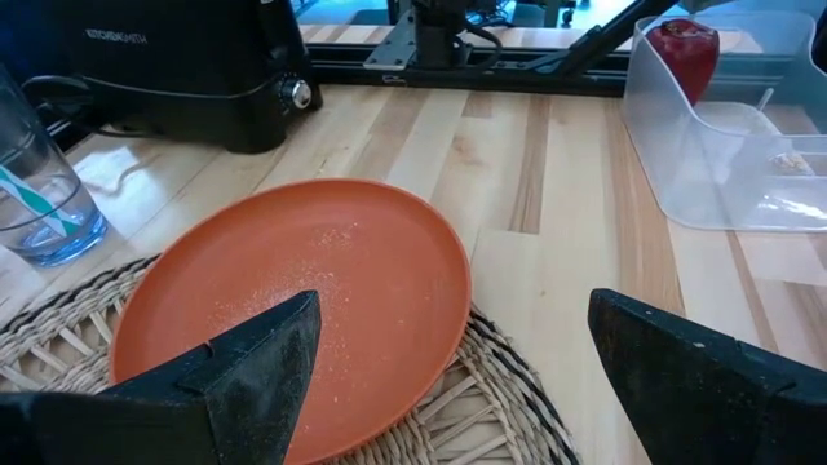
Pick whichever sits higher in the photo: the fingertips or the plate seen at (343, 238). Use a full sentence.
In the photo, the plate seen at (343, 238) appears higher than the fingertips.

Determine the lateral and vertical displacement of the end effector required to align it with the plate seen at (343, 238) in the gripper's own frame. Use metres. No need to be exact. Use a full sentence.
To center the plate seen at (343, 238) on the tool axis, the gripper moves 0.06 metres left and 0.05 metres down.

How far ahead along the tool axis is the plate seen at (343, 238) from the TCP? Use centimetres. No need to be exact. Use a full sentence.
In the pointing direction, the distance still to close between the jaws and the plate seen at (343, 238) is 18 centimetres.

